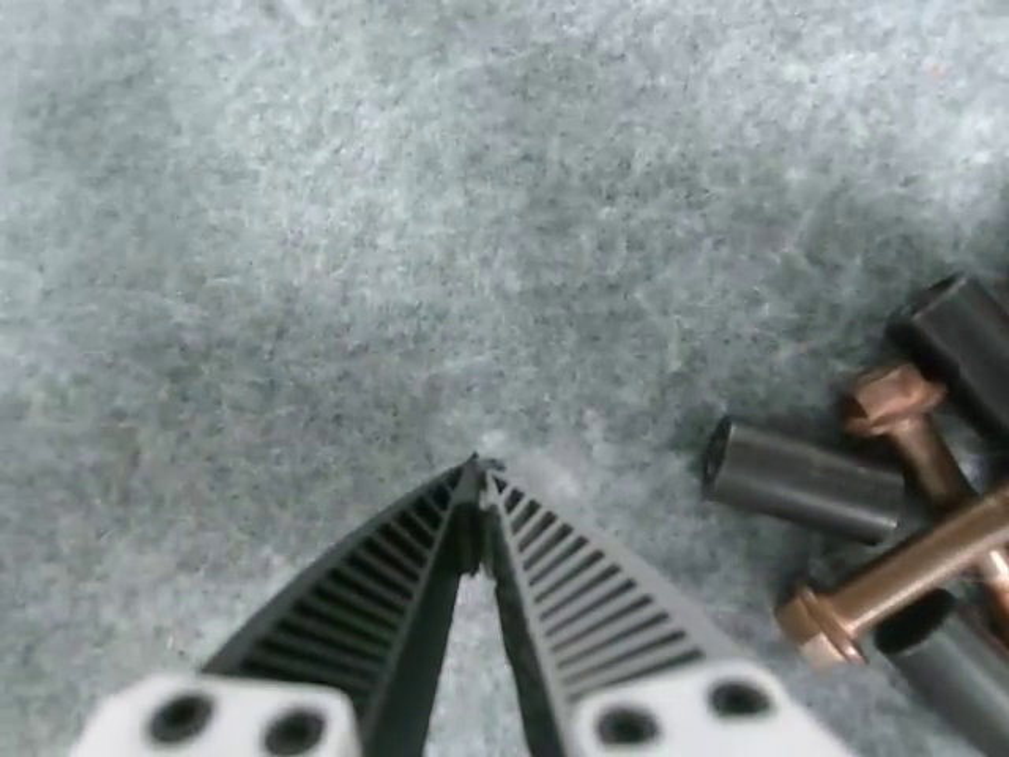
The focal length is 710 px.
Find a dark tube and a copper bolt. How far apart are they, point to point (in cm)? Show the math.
Dark tube: pixel (762, 472), depth ≈ 14.1 cm
Copper bolt: pixel (825, 623), depth ≈ 13.6 cm
Gap in the image plane ≈ 3.0 cm
Depth gap = 14.1 − 13.6 = 0.5 cm
Straight-line distance = √(gap in the image plane² + depth gap²) = √(3.0² + 0.5²) = 3.0 cm
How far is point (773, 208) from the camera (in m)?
0.160
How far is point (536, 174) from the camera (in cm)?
16.5
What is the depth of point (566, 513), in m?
0.114
